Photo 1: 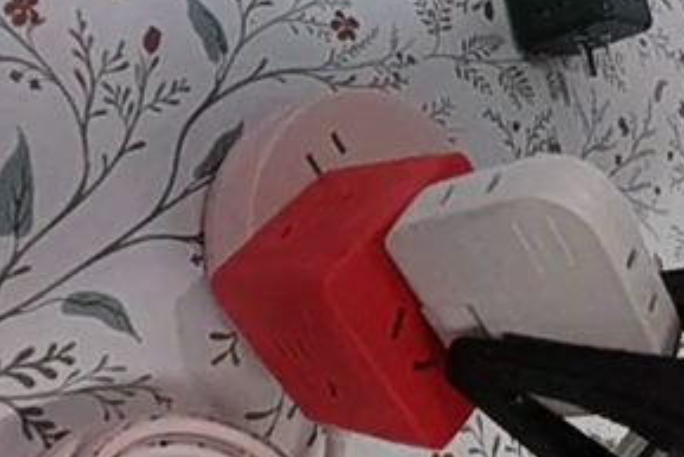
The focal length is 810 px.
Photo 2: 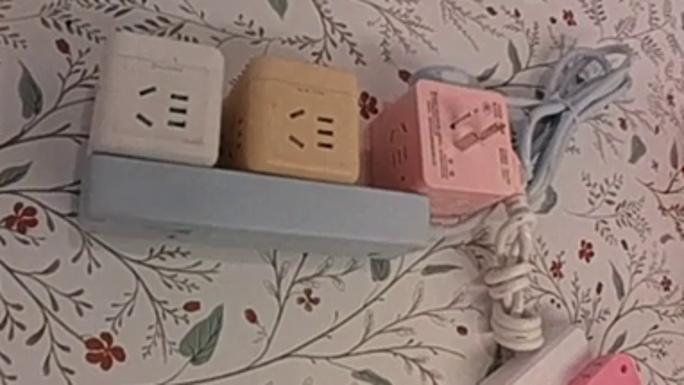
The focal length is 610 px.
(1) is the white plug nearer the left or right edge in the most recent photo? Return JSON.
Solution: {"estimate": "left"}
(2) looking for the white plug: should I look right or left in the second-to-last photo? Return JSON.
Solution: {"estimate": "right"}
